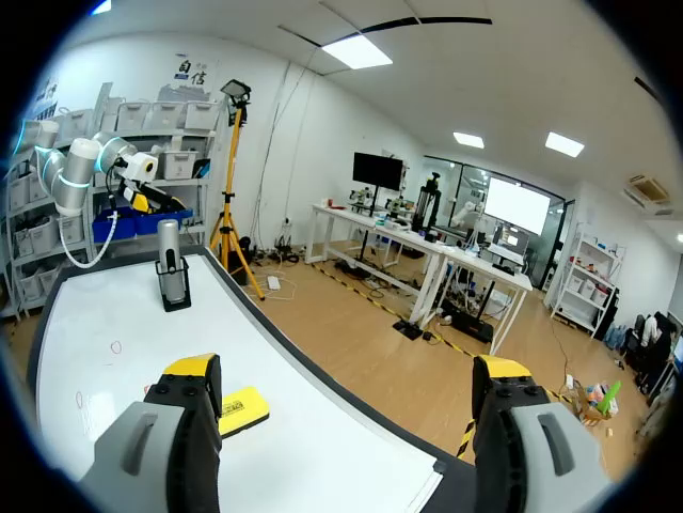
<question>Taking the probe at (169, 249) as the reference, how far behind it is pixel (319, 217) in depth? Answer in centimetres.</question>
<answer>299 cm.</answer>
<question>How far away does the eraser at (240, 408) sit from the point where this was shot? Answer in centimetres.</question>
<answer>23 cm.</answer>
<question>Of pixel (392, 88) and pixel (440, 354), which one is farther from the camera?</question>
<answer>Pixel (392, 88).</answer>
